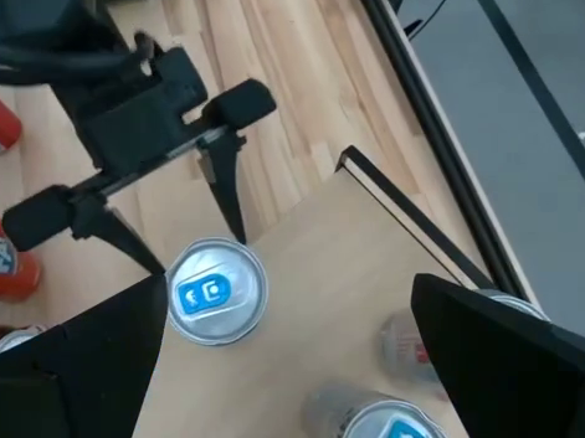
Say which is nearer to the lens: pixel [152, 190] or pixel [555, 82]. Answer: pixel [152, 190]
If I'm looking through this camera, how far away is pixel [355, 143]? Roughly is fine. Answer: 55 cm
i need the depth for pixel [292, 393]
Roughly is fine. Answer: 30 cm
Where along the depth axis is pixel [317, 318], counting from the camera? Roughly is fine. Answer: 32 cm
